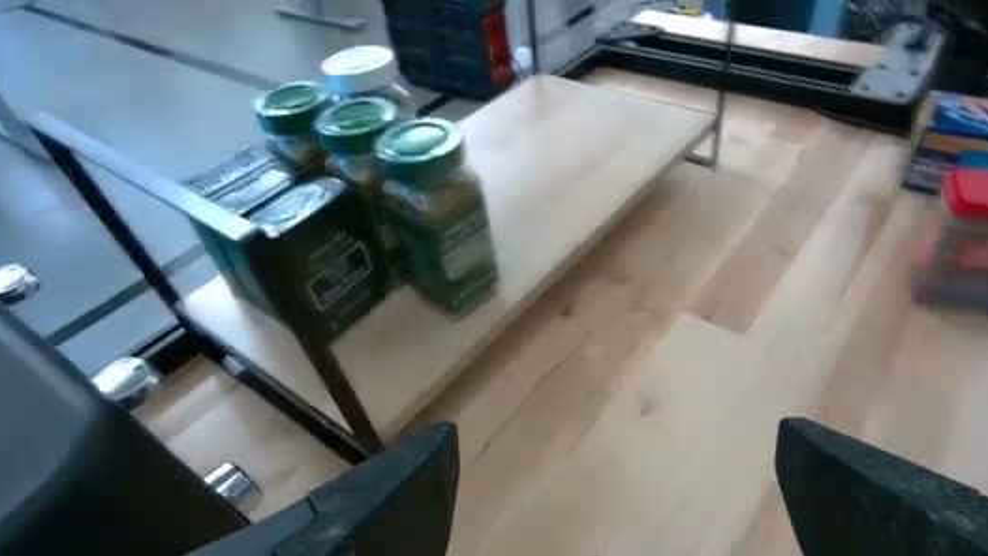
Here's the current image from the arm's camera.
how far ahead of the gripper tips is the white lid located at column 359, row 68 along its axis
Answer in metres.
That'd be 0.315 m.

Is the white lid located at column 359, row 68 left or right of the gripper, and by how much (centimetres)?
It comes to 13.3 cm to the left.

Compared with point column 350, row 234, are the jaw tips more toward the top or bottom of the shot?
The jaw tips are closer to the bottom edge than point column 350, row 234.

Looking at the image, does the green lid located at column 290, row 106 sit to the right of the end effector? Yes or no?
no

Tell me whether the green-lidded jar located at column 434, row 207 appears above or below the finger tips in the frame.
In the frame, the green-lidded jar located at column 434, row 207 is above the finger tips.

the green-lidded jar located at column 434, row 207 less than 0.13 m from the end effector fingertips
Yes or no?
no

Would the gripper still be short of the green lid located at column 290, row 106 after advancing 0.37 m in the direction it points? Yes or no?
no

